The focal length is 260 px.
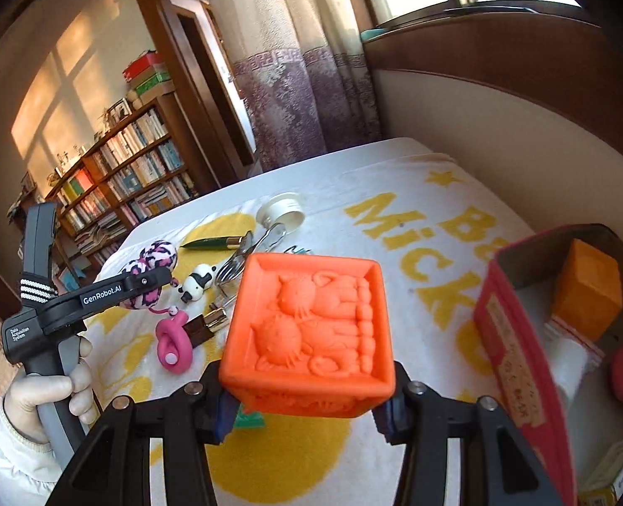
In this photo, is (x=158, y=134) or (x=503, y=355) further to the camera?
(x=158, y=134)

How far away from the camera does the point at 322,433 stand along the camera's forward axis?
0.138 meters

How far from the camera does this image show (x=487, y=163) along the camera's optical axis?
0.323m

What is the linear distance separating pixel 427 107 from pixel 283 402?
23.71 inches

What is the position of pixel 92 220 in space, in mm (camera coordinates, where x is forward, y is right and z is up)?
(1602, -1883, 329)

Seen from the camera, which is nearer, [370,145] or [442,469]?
[442,469]

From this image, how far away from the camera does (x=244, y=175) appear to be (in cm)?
193.1

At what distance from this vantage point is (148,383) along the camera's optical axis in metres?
0.202

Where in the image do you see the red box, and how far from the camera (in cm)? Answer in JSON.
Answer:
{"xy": [514, 355], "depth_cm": 10.7}

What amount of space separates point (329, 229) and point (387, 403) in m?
0.256

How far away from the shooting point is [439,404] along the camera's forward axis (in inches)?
2.49

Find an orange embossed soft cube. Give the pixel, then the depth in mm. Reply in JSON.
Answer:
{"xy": [309, 339], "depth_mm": 79}

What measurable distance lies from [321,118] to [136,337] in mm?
786

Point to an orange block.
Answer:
(587, 293)

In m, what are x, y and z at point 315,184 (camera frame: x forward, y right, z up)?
(0.430, 0.008, 0.117)

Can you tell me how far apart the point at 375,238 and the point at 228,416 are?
0.239m

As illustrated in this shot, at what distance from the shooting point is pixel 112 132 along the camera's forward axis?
3.967 ft

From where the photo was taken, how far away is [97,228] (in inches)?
64.91

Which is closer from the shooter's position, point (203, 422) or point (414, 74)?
point (203, 422)

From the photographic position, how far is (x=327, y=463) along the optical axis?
0.121 m
